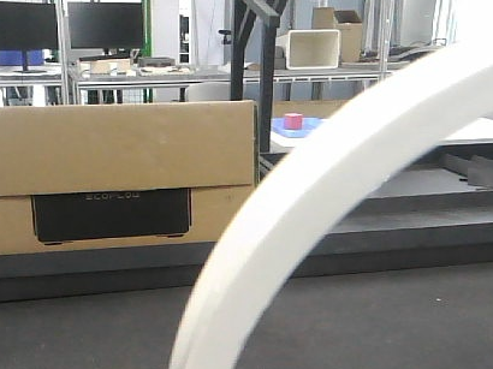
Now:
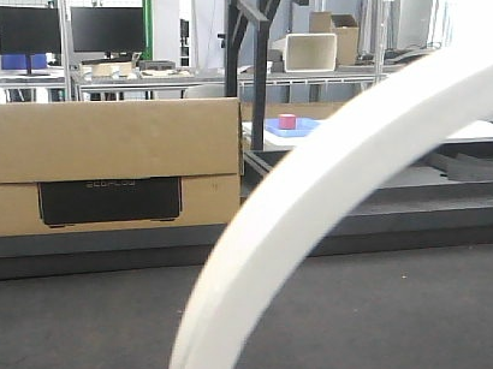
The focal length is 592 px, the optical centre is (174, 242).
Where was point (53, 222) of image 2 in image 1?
[48, 239]
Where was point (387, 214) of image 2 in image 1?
[416, 228]
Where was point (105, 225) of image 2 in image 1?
[106, 241]
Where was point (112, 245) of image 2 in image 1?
[114, 264]
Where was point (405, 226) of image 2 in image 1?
[436, 241]
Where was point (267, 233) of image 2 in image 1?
moved
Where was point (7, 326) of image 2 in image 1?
out of view
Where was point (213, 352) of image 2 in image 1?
moved
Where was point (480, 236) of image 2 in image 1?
out of view
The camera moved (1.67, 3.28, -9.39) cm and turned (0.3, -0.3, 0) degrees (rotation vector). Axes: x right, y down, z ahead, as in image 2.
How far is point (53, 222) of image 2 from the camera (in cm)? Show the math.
Same point in image 1: (48, 239)
Lens distortion: small
Without the rotation = (48, 239) rotated by (-0.3, 0.3, 0) degrees = (51, 242)
Parallax in y = 242 - 222 = 20 px
Pixels from centre = 242 - 242 = 0 px
Depth = (focal length * move down - pixels from centre * move ahead) / parallax = (592 * 3.28 - 0 * (-9.39)) / 20 = (1941.76 - 0) / 20 = 1941.76 / 20 = 97.1 cm
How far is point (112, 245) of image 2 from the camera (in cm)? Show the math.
Same point in image 1: (114, 264)
Lens distortion: small
Without the rotation = (114, 264) rotated by (-0.3, 0.3, 0) degrees = (117, 267)
Parallax in y = 267 - 245 = 22 px
Pixels from centre = 267 - 242 = 25 px
Depth = (focal length * move down - pixels from centre * move ahead) / parallax = (592 * 3.28 - 25 * (-9.39)) / 22 = (1941.76 - (-234.75)) / 22 = 2176.51 / 22 = 98.9 cm
